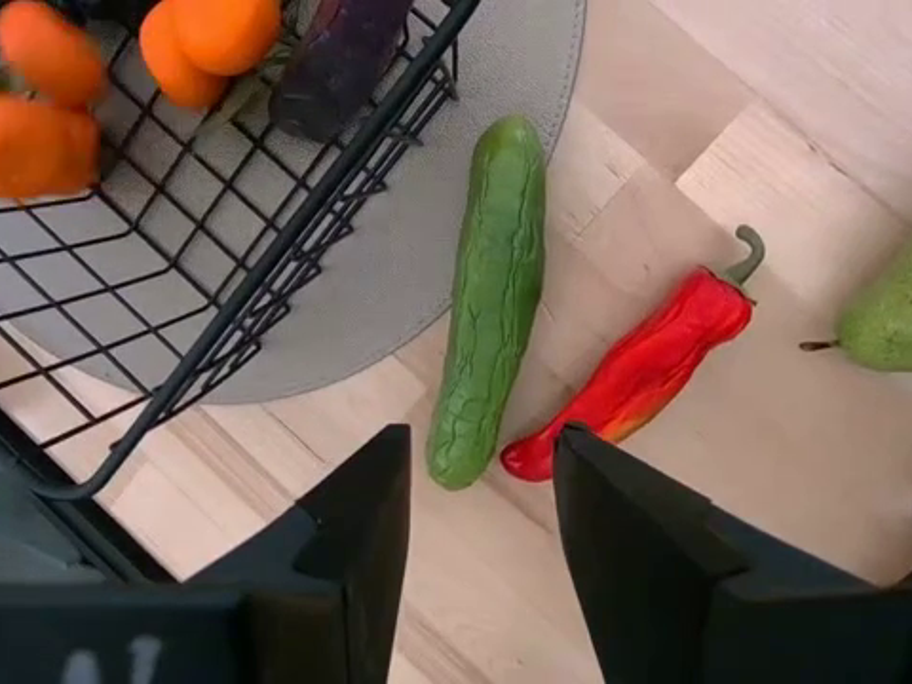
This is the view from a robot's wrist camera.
To crop this photo so the red chili located at (645, 371) stays in but the green cucumber is cut off, which side should I trim from, right or left? left
Quick one: tapping the red chili located at (645, 371) to move it farther from the green cucumber. left or right side, as seen in the image? left
